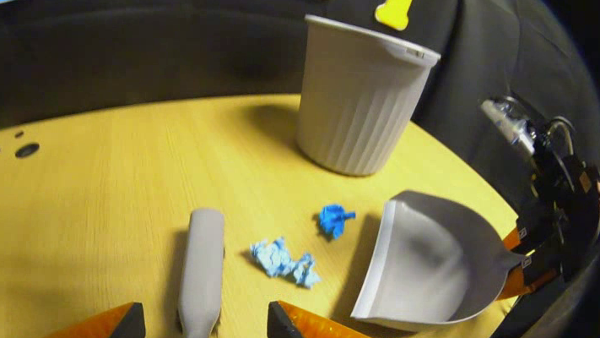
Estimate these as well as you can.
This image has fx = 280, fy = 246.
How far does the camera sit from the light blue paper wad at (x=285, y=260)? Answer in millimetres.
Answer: 268 mm
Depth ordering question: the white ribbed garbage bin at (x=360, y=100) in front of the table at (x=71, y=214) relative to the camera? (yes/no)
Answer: No
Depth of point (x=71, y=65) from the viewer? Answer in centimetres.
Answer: 31.0 cm
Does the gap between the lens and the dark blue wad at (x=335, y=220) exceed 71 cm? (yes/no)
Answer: No
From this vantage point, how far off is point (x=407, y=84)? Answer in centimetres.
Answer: 34.6 cm
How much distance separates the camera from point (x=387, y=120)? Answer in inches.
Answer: 15.5 in
